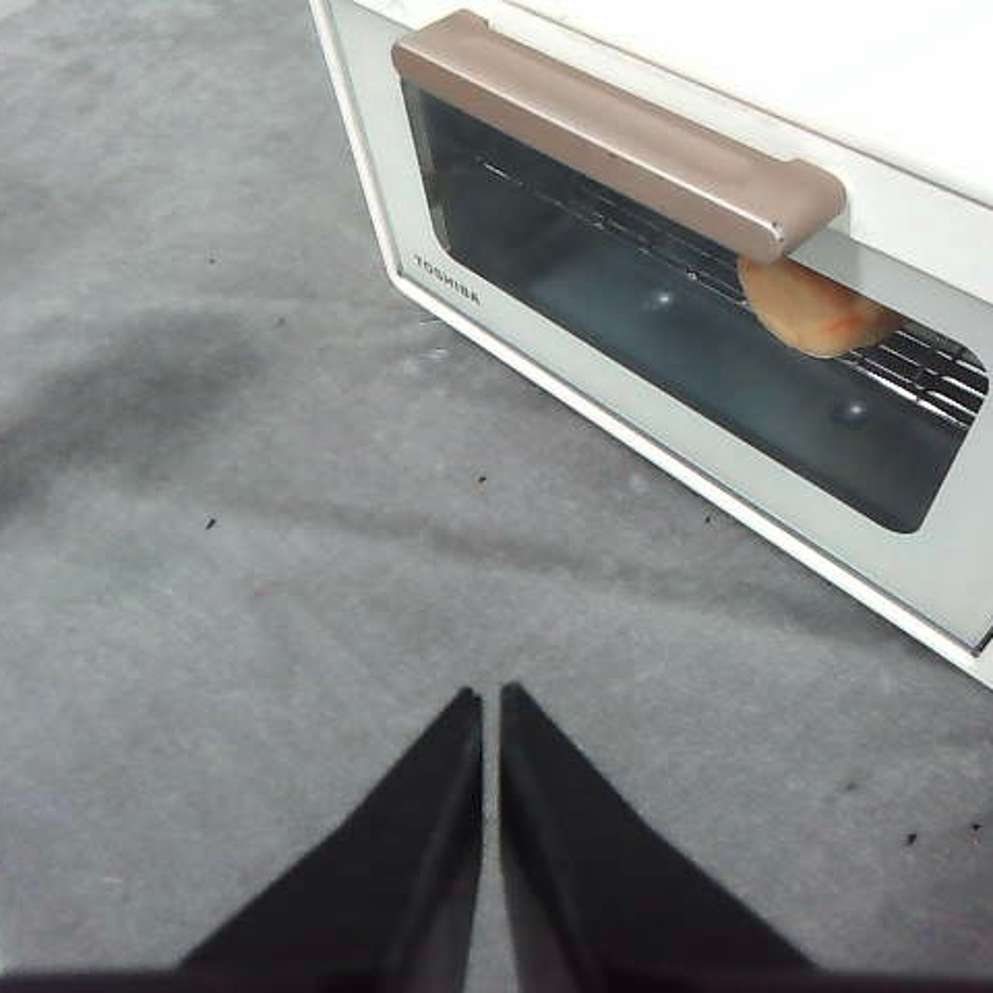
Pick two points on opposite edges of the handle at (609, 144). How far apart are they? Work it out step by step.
Actual size ≈ 2.4 cm
Edges: (594, 176), (633, 96)
Apparent size = sqrt((633 - 594)^2 + (176 - 96)^2) = 89 px
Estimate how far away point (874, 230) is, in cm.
22.4
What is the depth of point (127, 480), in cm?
44.2
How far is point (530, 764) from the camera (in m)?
0.097
